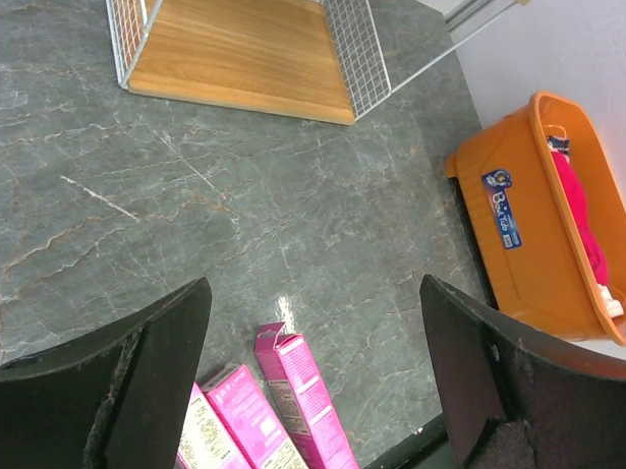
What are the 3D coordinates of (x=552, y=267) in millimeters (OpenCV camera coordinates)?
(331, 45, 541)

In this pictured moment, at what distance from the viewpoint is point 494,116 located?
0.83 m

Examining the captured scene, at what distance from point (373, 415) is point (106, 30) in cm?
47.9

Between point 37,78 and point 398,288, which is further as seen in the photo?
point 398,288

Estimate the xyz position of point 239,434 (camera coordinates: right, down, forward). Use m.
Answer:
(-0.058, 0.160, 0.316)

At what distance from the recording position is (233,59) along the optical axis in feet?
1.45

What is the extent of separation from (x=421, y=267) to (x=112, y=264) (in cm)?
39.9

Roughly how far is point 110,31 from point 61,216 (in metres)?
0.19

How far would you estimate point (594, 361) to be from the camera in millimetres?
71

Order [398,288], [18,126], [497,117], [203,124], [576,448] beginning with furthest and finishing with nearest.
[497,117], [398,288], [203,124], [18,126], [576,448]

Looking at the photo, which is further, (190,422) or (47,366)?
(190,422)

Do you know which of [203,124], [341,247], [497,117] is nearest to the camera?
[203,124]

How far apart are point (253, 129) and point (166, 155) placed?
111 mm

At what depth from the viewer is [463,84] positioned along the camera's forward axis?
2.667 ft

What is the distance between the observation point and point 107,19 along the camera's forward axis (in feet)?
1.25

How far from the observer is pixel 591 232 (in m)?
0.71

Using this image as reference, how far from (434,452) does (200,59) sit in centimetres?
52.6

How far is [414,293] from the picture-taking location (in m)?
0.54

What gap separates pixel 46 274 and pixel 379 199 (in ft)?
1.28

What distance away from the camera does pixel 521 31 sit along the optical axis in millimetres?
774

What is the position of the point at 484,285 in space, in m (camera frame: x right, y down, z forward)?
(0.282, 0.084, 0.651)

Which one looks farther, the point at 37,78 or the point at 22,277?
the point at 37,78

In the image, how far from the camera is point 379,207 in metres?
0.54
